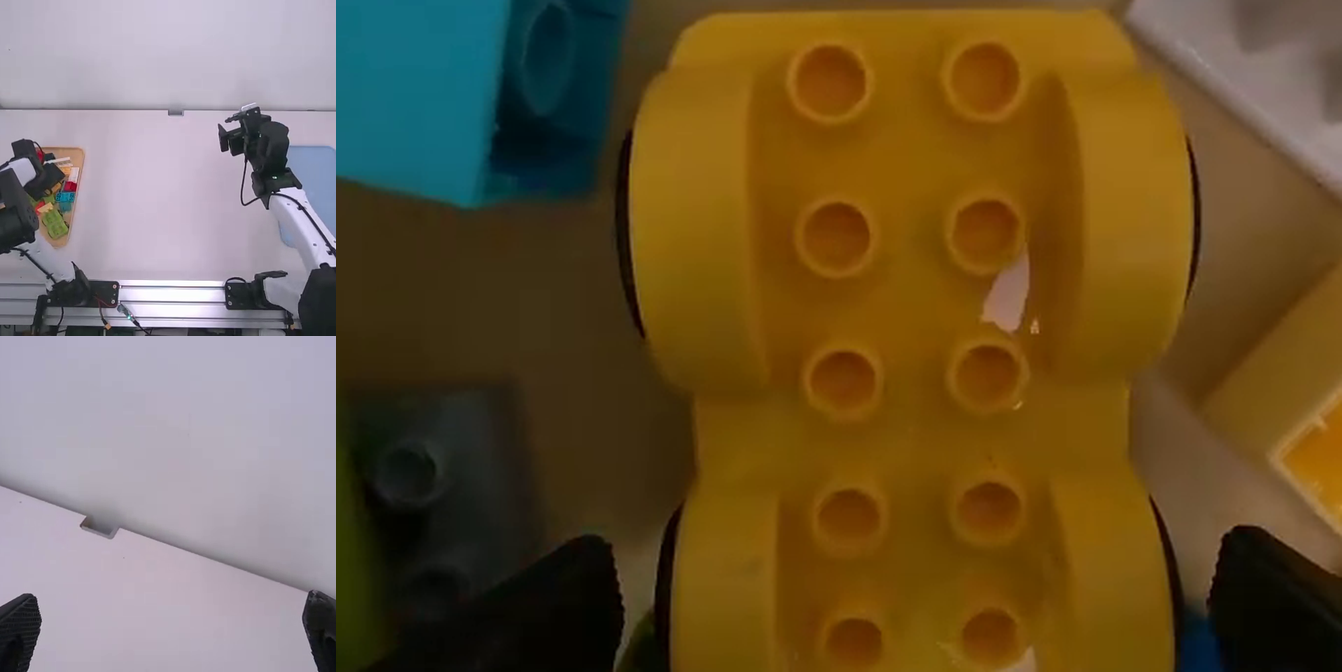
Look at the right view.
What horizontal-and-vertical displacement aligns the gripper with the teal brick located at (384, 25)? Reply in plain English. Answer: The move is 4.9 cm to the left and 6.4 cm up.
For alignment with the dark brick located at (445, 497), is a left correction of the hand required? Answer: yes
How far should the fingers shift up or down, in the wrist frame, to be in line with the dark brick located at (445, 497)? Reply in plain English. Answer: Target offset 0.5 cm up.
